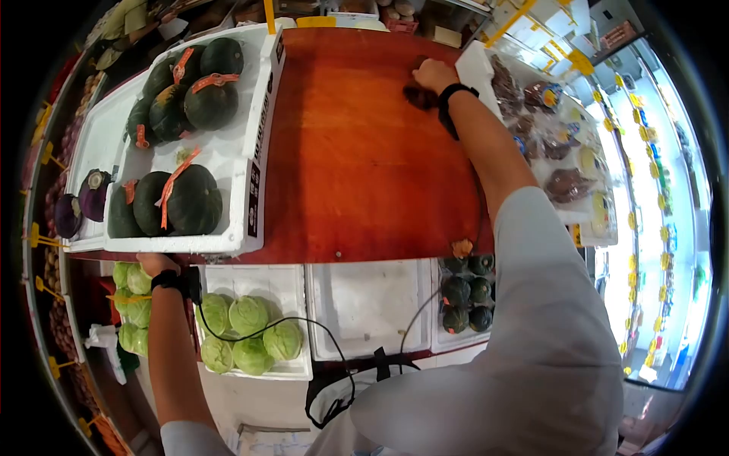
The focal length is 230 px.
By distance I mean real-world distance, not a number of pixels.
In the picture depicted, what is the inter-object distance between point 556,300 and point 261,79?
500 mm

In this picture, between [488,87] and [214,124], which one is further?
[488,87]

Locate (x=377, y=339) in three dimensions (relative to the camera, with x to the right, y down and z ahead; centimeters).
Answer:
(1.5, 37.3, 78.6)

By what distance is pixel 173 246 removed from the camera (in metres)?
0.242

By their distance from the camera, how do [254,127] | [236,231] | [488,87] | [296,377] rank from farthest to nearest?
[296,377] → [488,87] → [254,127] → [236,231]

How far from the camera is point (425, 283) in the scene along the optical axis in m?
0.833

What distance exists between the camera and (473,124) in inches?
10.56

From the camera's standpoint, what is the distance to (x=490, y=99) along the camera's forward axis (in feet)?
1.292

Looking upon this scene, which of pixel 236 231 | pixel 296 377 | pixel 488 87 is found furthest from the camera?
pixel 296 377

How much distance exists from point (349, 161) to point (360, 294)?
514mm

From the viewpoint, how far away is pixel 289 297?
2.528ft

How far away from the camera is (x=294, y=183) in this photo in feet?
1.291

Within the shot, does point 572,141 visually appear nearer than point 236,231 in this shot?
No

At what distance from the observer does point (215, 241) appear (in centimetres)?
25.7

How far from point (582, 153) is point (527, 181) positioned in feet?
2.237

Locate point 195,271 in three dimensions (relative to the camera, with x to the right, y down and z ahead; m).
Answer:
(-0.316, 0.065, 0.325)

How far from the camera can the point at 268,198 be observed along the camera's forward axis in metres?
0.382

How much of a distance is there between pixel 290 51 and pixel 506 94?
51.3 cm

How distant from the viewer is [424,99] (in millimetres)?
424

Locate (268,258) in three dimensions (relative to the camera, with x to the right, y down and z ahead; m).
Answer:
(-0.181, 0.040, 0.377)

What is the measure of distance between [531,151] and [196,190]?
0.566m

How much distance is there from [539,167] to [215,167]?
0.753 m
